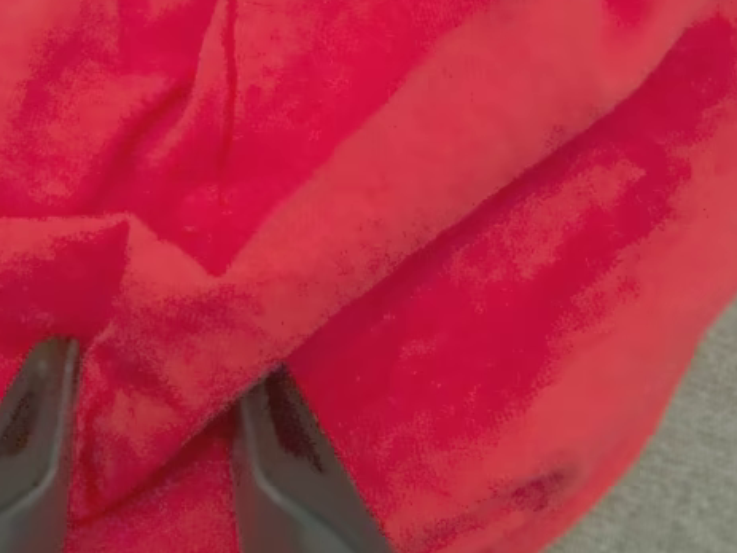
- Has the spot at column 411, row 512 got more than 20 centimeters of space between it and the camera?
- No
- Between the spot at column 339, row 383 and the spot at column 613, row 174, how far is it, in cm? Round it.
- Roughly 6 centimeters
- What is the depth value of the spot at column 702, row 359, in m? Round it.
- Roughly 0.15 meters
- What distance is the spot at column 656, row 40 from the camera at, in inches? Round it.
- Roughly 5 inches
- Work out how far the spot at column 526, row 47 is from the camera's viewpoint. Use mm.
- Roughly 118 millimeters
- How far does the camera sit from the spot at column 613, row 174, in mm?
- Roughly 138 millimeters
